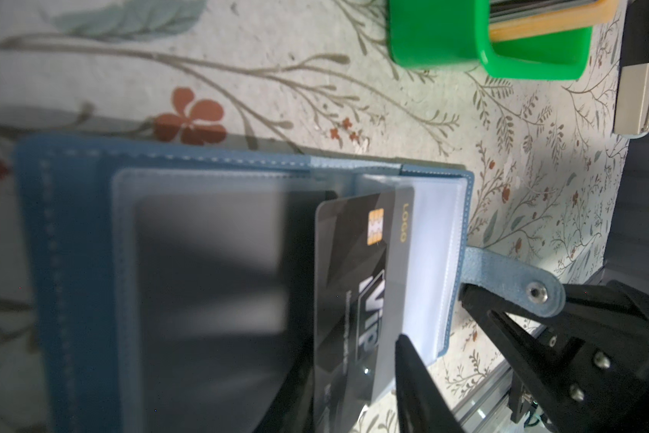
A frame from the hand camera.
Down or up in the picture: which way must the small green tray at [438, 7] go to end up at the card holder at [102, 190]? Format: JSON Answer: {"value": "down"}
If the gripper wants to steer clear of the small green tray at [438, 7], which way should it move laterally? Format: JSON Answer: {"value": "left"}
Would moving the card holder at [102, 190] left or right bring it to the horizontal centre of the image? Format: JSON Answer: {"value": "right"}
